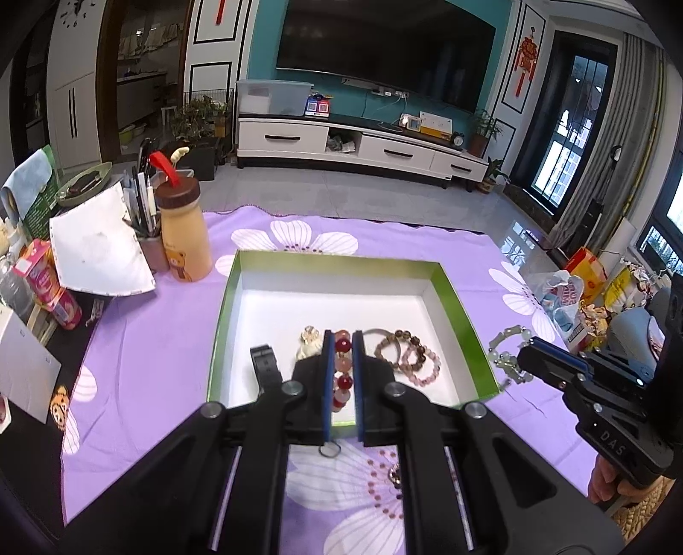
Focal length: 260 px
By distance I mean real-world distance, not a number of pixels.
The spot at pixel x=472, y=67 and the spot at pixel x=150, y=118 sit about 3.7m from each other.
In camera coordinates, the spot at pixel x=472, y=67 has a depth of 1.5m.
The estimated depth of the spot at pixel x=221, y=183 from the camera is 1.5m.
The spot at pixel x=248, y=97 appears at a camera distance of 1.3m.
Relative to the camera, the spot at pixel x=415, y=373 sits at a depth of 0.3m.
